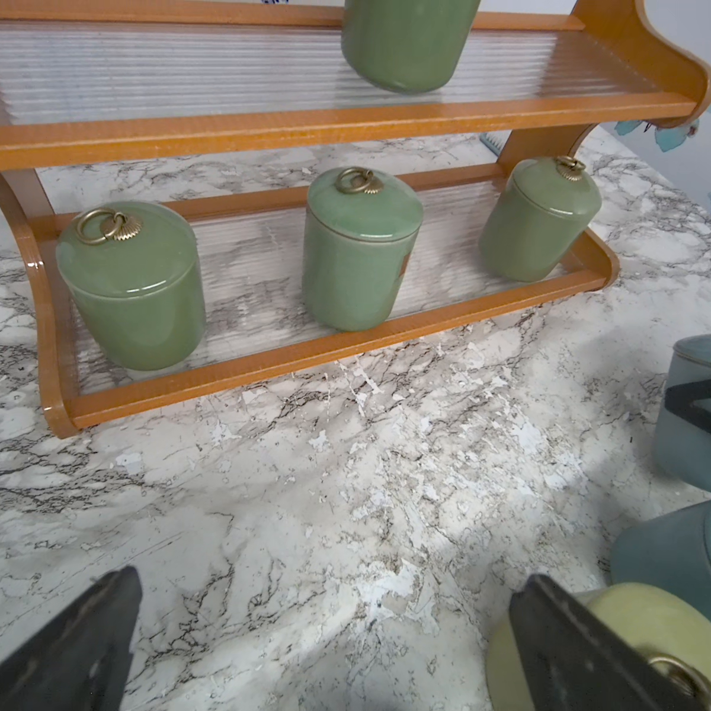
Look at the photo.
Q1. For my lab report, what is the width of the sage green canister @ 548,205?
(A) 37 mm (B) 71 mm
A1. B

